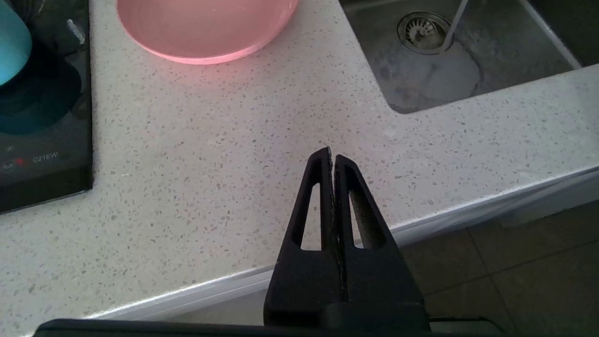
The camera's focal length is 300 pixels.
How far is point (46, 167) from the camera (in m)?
0.28
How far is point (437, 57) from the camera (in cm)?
60.2
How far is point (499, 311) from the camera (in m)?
1.00
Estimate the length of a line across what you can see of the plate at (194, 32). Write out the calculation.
True size ≈ 15.1 cm
Endpoints: (126, 32), (280, 32)
Apparent size = 280 - 126 = 154 px
